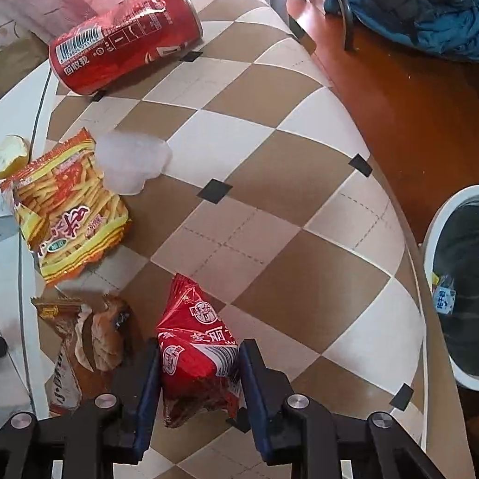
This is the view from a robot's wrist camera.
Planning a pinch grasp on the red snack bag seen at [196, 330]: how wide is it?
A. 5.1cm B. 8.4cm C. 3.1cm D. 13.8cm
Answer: C. 3.1cm
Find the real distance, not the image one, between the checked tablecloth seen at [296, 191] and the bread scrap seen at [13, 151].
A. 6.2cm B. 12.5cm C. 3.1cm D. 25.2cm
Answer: D. 25.2cm
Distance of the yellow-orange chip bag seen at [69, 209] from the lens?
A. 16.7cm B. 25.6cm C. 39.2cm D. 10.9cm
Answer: A. 16.7cm
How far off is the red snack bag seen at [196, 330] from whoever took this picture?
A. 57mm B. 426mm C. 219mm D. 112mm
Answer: D. 112mm
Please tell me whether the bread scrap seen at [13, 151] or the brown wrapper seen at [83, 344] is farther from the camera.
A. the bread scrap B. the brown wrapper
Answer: A. the bread scrap
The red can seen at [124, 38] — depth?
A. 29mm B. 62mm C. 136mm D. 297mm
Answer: C. 136mm
